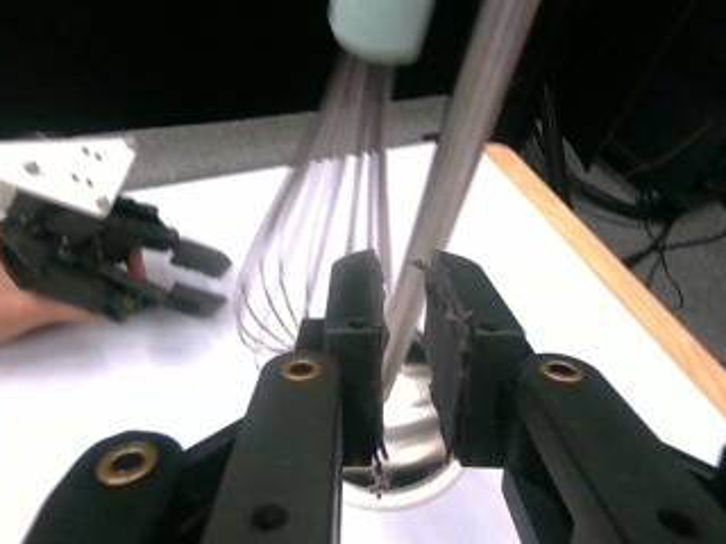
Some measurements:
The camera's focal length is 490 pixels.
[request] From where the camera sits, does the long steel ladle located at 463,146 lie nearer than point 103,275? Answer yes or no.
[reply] Yes.
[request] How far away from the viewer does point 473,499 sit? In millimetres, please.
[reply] 319 mm or so.
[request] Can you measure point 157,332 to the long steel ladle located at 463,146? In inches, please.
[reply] They're about 11.0 in apart.
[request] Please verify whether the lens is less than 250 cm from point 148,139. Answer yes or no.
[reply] Yes.
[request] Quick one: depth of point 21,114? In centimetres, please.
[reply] I'd estimate 113.6 cm.
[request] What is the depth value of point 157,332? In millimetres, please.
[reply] I'd estimate 366 mm.
